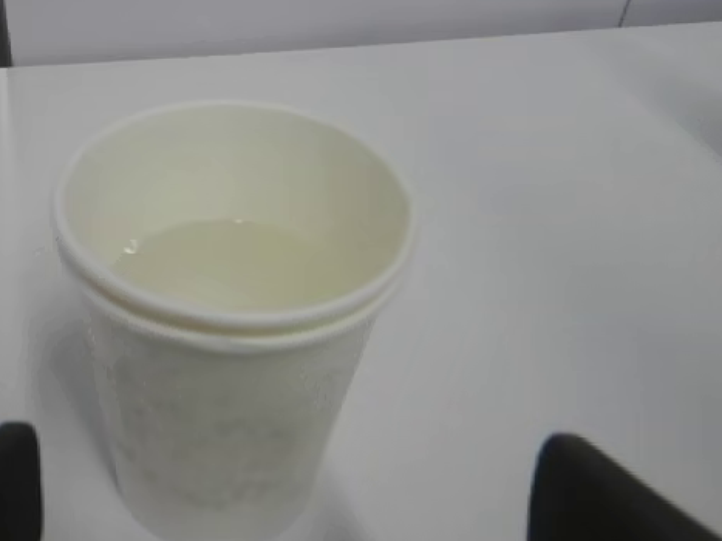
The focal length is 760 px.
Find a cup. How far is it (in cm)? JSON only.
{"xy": [220, 396], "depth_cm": 13.0}
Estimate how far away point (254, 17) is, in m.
0.405
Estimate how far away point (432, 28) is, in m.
0.452
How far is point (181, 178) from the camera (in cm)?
17.9
